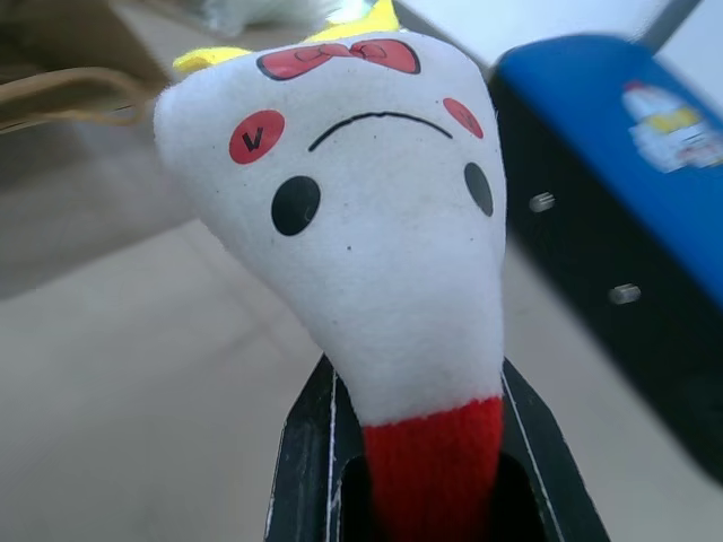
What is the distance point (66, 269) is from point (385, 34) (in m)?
0.210

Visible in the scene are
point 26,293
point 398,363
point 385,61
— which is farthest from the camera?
point 26,293

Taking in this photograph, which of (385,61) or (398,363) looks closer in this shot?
(398,363)

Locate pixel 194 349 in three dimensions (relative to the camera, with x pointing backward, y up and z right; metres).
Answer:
(-0.220, -0.039, -0.080)

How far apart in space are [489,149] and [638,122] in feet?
1.009

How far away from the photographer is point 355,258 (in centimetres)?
6.1

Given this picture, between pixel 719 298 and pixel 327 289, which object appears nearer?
pixel 327 289

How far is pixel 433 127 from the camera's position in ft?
0.233

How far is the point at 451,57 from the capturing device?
89 millimetres

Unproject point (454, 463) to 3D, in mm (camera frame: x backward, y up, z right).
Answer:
(-56, -25, 13)

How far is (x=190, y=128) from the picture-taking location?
78 millimetres

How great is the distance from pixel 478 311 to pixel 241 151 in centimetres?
4.6

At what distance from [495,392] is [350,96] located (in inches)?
1.98

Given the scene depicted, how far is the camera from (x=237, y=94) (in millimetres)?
77

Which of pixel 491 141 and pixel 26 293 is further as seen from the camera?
pixel 26 293

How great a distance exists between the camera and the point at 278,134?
0.072m

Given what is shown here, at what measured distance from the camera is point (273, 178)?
0.070m

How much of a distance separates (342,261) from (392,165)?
17 mm

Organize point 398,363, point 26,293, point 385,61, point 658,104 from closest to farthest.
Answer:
1. point 398,363
2. point 385,61
3. point 26,293
4. point 658,104

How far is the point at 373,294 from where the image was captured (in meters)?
0.059

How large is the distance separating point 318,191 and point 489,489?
0.047 m

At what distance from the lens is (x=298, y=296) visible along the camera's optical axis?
6.5 cm

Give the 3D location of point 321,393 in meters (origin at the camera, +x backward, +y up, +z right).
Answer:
(-0.069, -0.019, -0.005)
